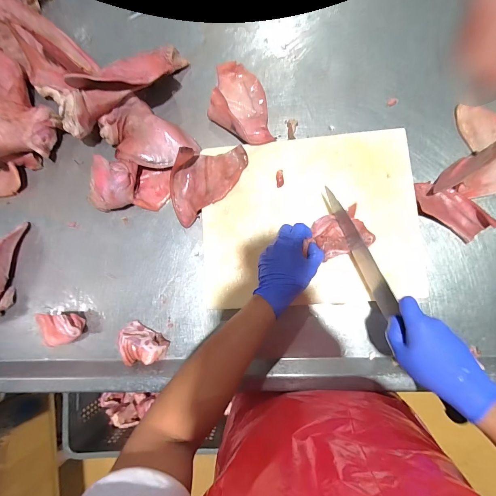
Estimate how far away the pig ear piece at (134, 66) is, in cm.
51.3
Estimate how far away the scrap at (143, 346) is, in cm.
50.5
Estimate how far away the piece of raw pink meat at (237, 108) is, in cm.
54.6
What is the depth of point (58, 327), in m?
0.50
